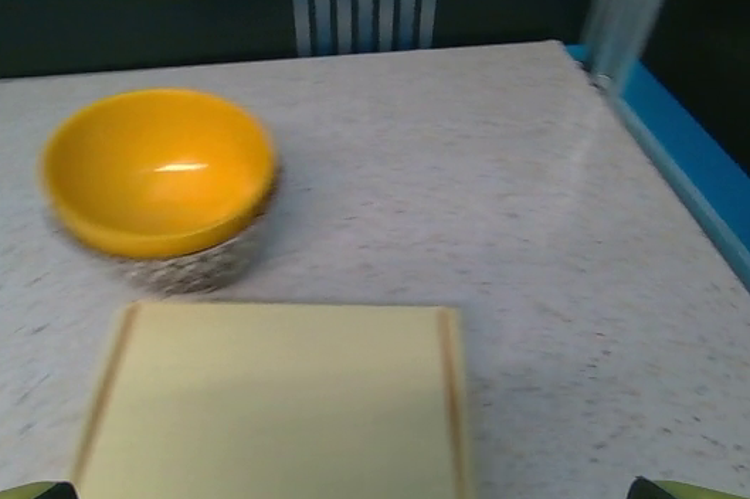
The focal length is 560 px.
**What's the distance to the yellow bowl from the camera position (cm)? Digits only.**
31.4

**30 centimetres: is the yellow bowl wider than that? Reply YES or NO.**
NO

